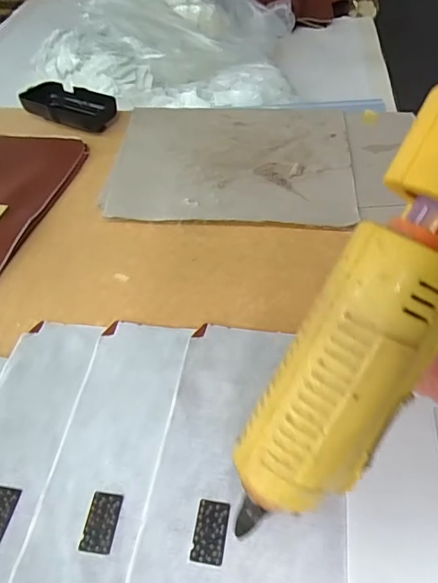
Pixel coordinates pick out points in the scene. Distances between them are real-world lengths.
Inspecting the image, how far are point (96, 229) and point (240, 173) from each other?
5.65 inches

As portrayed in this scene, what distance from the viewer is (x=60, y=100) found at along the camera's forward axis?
514 mm

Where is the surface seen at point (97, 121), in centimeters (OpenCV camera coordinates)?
(-13.3, -18.6, 49.0)

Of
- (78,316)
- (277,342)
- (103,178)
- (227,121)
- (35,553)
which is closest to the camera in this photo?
(35,553)

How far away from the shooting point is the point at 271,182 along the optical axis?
41.4 cm

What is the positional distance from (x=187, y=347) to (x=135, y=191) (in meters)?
0.177

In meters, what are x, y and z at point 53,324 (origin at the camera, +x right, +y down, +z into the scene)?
(-0.119, 0.024, 0.320)

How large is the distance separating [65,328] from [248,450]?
0.194 meters

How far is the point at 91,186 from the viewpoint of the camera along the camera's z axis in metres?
0.419

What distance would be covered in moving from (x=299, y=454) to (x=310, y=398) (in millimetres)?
21

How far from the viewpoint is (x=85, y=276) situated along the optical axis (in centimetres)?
35.3

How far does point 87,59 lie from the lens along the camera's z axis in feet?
1.972

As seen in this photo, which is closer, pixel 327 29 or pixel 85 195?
pixel 85 195

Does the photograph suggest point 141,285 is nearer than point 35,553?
No

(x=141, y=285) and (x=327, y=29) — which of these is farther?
(x=327, y=29)

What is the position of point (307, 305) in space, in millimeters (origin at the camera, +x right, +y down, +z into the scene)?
(64, 10, 322)

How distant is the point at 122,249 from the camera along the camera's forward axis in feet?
1.208

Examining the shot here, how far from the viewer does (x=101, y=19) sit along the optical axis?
59.9cm

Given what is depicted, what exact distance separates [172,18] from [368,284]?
1.941 feet

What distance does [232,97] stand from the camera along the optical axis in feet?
1.960

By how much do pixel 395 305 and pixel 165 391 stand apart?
173 millimetres

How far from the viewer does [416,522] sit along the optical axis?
0.743ft

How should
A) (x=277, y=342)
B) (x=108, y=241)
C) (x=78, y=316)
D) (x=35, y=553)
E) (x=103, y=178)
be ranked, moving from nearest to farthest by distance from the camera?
(x=35, y=553) → (x=277, y=342) → (x=78, y=316) → (x=108, y=241) → (x=103, y=178)
